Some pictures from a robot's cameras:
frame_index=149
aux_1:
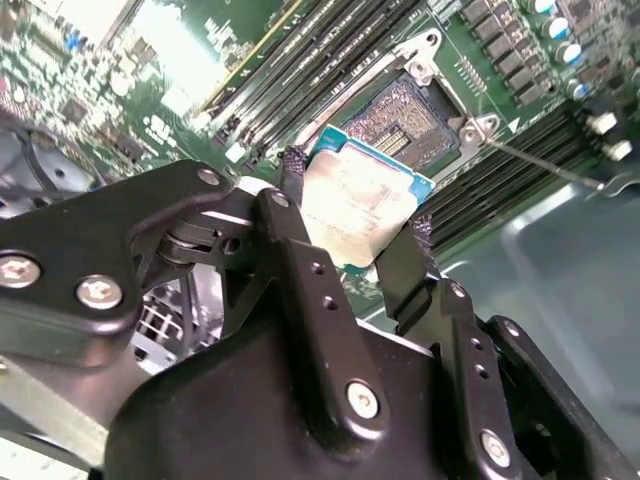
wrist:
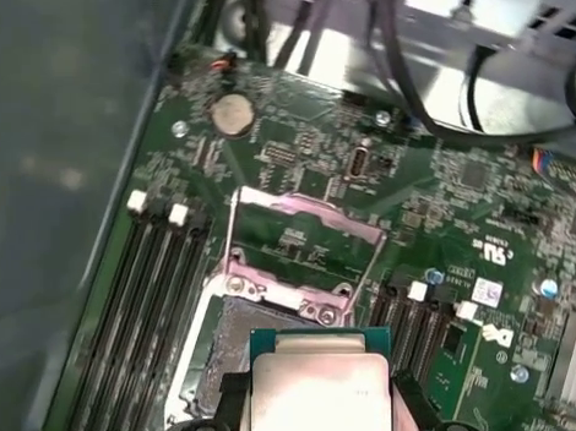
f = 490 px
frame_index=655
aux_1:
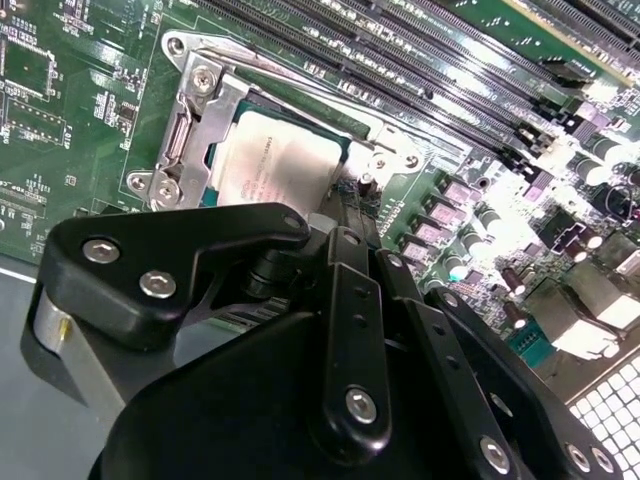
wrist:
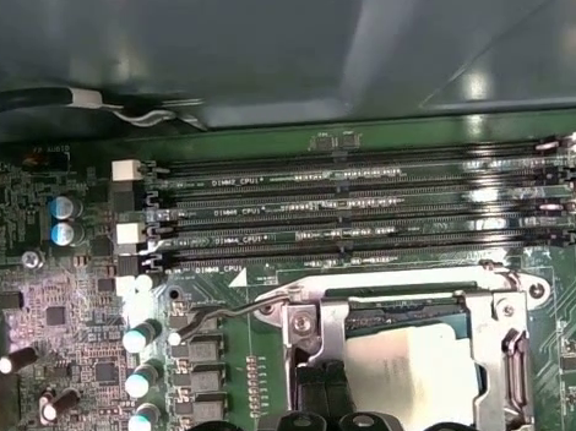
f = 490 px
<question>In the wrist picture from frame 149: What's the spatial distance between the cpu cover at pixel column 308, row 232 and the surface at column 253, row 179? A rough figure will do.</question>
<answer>4cm</answer>
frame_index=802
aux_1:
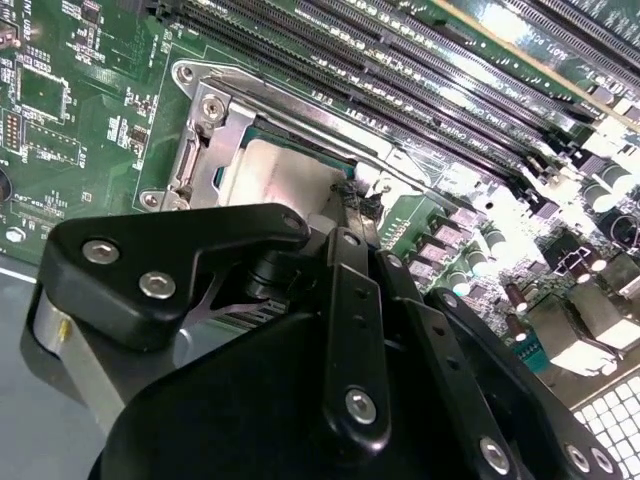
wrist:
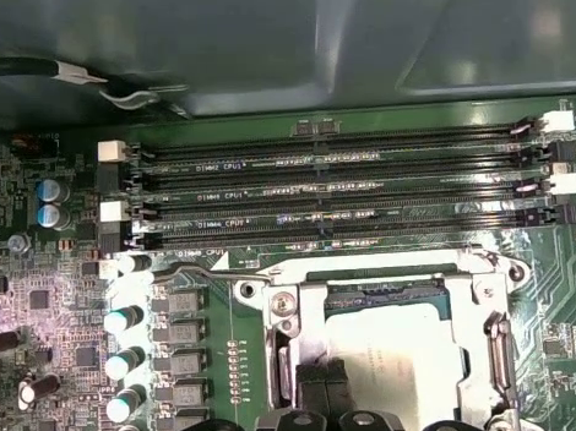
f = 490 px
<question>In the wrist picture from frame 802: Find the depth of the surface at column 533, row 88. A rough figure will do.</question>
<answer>17cm</answer>
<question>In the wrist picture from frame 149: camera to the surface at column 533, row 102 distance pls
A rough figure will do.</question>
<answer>25cm</answer>
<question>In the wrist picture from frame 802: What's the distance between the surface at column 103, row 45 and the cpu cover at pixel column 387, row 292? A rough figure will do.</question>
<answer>11cm</answer>
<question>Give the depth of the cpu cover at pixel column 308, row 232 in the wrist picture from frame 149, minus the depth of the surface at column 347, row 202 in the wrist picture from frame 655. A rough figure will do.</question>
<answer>7cm</answer>
